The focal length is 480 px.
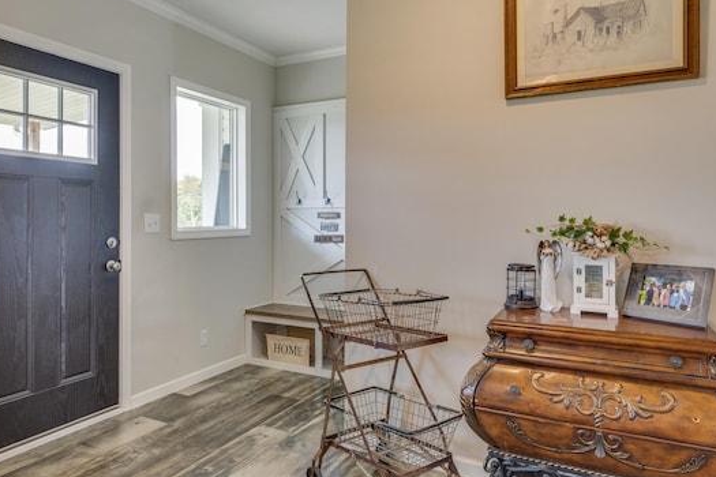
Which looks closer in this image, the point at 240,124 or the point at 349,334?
the point at 349,334

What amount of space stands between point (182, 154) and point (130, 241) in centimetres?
86

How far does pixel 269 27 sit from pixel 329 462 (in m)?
3.00

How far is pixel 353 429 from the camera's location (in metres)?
2.32

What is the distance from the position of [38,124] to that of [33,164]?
0.74ft

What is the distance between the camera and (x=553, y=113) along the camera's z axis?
6.88 ft

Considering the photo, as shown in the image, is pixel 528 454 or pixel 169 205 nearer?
pixel 528 454

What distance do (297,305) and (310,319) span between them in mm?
534

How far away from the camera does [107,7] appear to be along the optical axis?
277 cm

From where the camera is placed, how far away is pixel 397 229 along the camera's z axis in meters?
2.42

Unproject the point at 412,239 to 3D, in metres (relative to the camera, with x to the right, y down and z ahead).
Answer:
(0.27, 0.00, 2.39)

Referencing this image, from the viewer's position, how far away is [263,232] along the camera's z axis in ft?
13.9

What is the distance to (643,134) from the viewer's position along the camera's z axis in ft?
6.41

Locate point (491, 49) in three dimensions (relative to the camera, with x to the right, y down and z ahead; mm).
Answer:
(604, -860, 2187)

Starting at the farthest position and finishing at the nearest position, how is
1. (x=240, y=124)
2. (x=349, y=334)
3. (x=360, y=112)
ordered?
(x=240, y=124) → (x=360, y=112) → (x=349, y=334)

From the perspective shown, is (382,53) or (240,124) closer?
(382,53)

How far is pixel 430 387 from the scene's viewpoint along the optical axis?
93.4 inches

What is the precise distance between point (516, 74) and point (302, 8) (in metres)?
1.76

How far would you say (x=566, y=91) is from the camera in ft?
6.73

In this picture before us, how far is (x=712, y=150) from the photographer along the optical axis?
1.86 meters

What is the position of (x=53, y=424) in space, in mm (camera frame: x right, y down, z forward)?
(-1676, 1024, 2567)

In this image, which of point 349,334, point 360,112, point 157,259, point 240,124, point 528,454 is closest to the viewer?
point 528,454

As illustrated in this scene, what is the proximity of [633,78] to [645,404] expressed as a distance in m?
1.23
